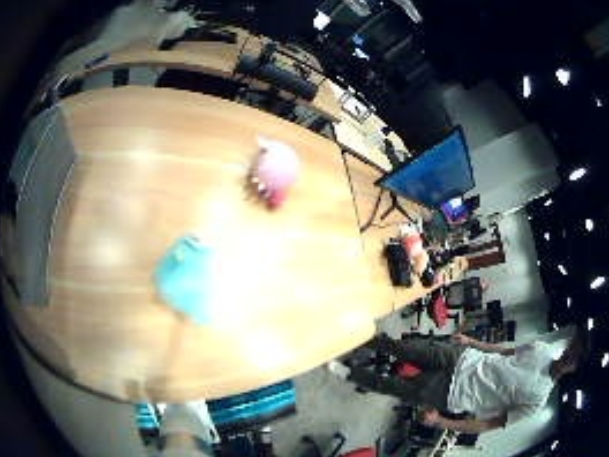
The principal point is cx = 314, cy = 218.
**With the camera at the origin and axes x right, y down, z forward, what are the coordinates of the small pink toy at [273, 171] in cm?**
(-8.1, -13.4, 34.9)

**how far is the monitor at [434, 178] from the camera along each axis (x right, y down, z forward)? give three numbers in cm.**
(55.6, -25.4, 65.5)

